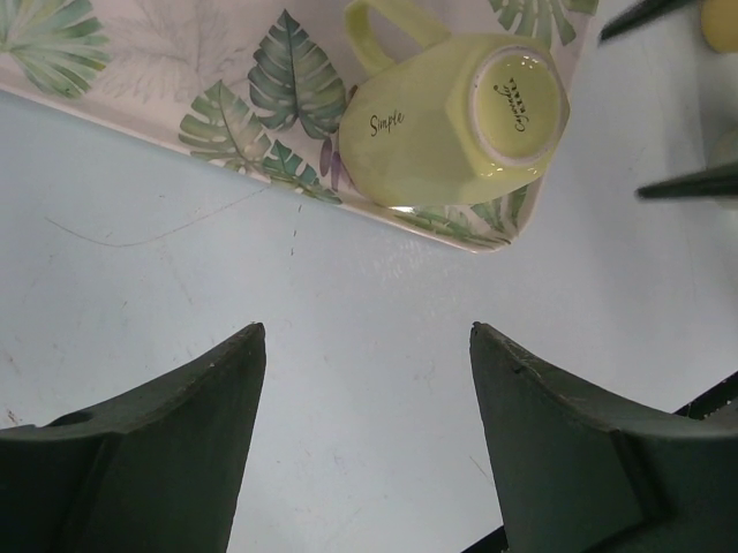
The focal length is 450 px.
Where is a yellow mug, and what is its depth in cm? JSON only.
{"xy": [459, 123], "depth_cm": 17.8}
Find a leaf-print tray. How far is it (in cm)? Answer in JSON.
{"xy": [239, 85], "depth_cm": 24.7}
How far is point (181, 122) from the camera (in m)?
0.240
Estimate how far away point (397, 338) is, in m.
0.305
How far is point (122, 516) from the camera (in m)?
0.067
